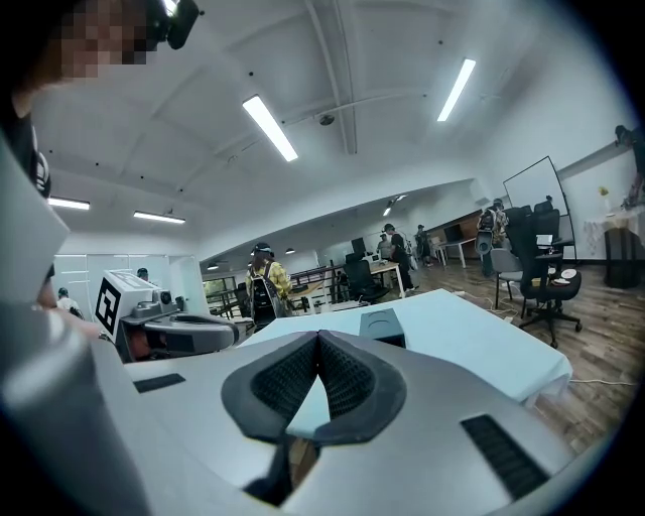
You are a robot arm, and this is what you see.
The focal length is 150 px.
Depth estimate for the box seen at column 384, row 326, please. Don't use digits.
Fifty-one centimetres.
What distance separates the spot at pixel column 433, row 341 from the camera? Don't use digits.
Forty centimetres.
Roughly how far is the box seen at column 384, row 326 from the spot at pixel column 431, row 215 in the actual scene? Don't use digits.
Six hundred three centimetres.
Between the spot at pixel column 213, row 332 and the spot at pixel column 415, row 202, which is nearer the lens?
The spot at pixel column 213, row 332.
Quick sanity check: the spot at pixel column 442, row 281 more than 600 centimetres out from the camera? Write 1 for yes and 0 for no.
0
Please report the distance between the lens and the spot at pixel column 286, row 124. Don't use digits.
Two hundred twenty-five centimetres.
